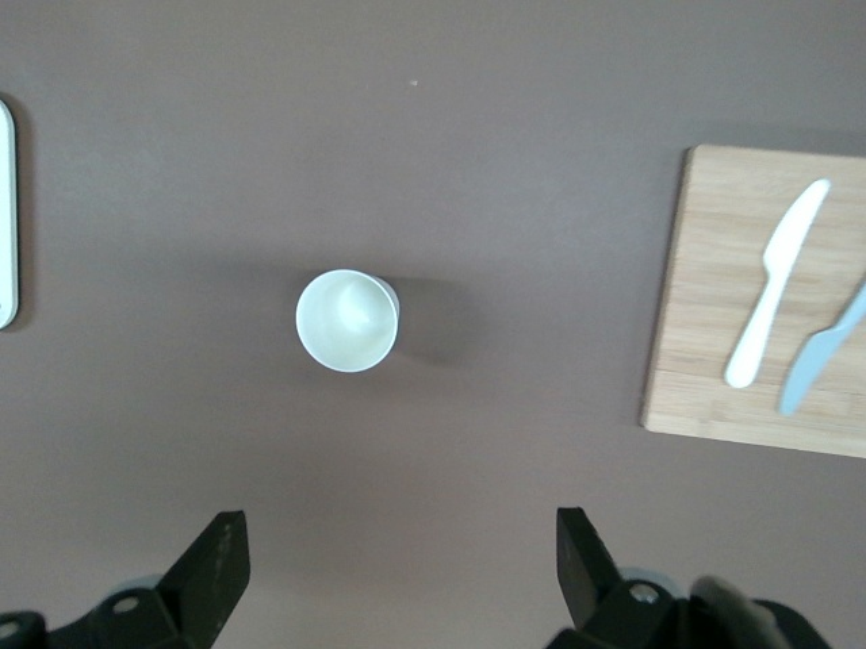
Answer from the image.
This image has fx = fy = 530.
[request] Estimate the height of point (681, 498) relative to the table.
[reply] 0.0 centimetres.
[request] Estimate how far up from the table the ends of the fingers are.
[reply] 30.0 centimetres.
